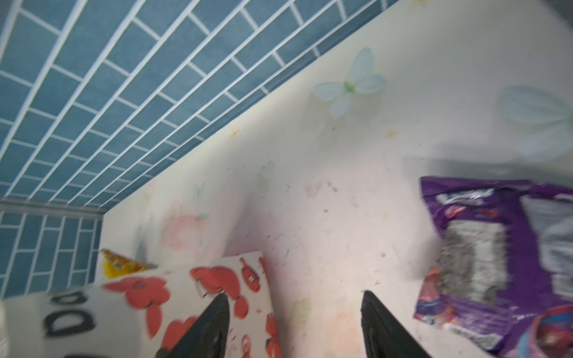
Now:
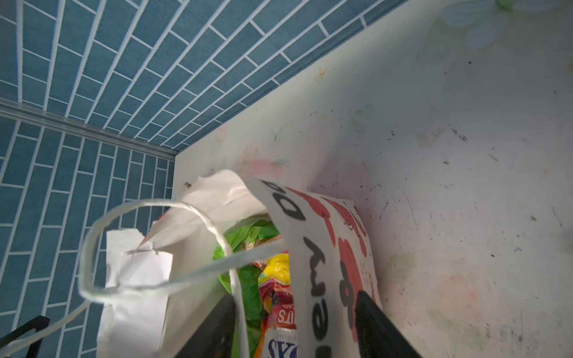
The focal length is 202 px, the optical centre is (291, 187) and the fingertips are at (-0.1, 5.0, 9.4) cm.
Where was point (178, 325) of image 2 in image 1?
out of view
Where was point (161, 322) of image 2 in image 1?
out of view
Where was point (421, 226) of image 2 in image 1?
[313, 270]
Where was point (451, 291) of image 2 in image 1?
[338, 330]
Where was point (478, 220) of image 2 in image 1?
[350, 260]
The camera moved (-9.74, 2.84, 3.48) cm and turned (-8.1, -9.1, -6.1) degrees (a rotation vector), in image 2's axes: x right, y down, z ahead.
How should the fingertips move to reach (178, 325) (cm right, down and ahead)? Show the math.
In image 1: out of view, so can't triangulate
Depth ≈ 21.7 cm
Right of the camera ≈ -12.2 cm
Down from the camera ≈ 13.9 cm
Offset = (right, down, depth) − fingertips = (-12.2, 13.9, 21.7) − (-0.1, 5.0, 9.4) = (-12.1, 8.9, 12.3) cm
Between the fingers? no
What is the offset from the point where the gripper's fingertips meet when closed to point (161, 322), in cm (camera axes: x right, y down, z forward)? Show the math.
In image 1: out of view, so can't triangulate
Depth ≈ 20.5 cm
Right of the camera ≈ -13.3 cm
Down from the camera ≈ 12.9 cm
Offset = (right, down, depth) − fingertips = (-13.3, 12.9, 20.5) − (-0.1, 5.0, 9.4) = (-13.2, 7.9, 11.1) cm
Between the fingers? no
